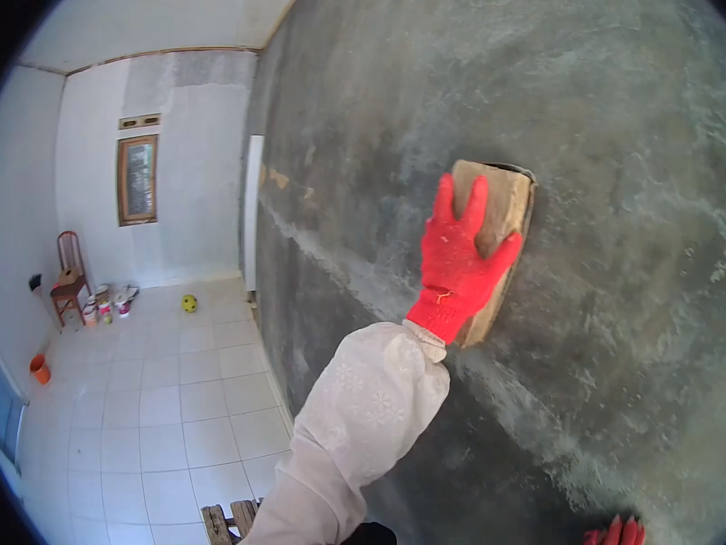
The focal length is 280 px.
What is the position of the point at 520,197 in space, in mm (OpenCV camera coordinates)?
(163, -80, 252)

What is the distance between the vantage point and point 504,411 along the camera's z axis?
31.7 centimetres

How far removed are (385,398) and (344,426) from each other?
5.0cm

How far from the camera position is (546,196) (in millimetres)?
250

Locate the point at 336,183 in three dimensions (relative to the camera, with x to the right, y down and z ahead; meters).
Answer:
(-0.073, -0.233, 0.705)

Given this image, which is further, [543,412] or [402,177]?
[402,177]

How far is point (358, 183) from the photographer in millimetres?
602

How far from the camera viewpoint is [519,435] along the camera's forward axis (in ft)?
0.953

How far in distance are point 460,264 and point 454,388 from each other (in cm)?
23.7

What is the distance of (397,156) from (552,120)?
0.966ft

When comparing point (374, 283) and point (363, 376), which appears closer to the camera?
point (363, 376)

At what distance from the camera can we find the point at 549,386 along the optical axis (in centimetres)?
25.9

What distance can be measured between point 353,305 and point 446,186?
0.424m

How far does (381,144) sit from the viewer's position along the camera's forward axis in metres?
0.515

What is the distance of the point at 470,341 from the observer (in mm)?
324

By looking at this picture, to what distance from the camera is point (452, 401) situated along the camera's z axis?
0.408 m

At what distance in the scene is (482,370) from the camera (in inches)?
13.79

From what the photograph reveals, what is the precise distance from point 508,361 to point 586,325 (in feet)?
0.393

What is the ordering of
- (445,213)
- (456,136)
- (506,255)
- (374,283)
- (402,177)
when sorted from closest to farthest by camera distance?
(506,255) < (445,213) < (456,136) < (402,177) < (374,283)

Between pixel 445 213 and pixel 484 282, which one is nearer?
pixel 484 282

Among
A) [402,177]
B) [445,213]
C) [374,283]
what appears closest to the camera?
[445,213]

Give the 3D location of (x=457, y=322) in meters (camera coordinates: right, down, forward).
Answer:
(0.101, 0.054, 0.283)

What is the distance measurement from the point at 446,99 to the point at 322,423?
46.0cm
